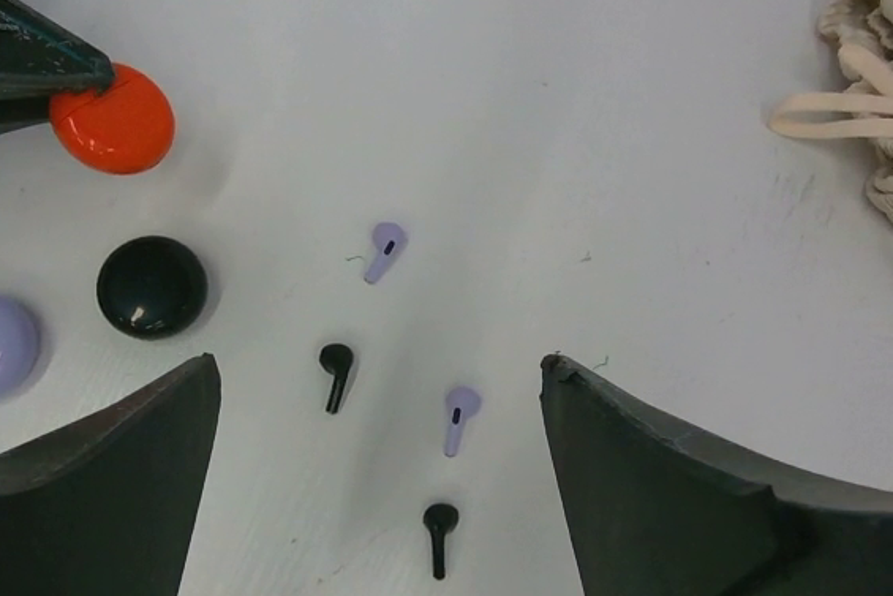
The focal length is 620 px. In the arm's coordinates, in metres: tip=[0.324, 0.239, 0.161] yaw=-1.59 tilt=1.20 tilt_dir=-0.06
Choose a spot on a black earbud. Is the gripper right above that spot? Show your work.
Black earbud: pixel (335, 358)
Where the gripper would land: (344, 429)
Offset right in the image: about -0.005 m
Offset up in the image: about 0.032 m
Image right, in the arm's axes = (cos(yaw), sin(yaw)) = (cos(-1.59), sin(-1.59)) = (-0.019, -1.000)
Image up, in the arm's axes = (-sin(yaw), cos(yaw)) = (1.000, -0.019)
Move = offset right * image right + offset up * image up = -0.005 * (-0.019, -1.000) + 0.032 * (1.000, -0.019) = (0.032, 0.004) m
Target = tip + move = (0.324, 0.239) + (0.032, 0.004) = (0.356, 0.243) m
Distance to move = sqrt(0.032^2 + 0.004^2) = 0.032 m
Lined up (within 0.02 m)? 0.032 >= 0.02, so no
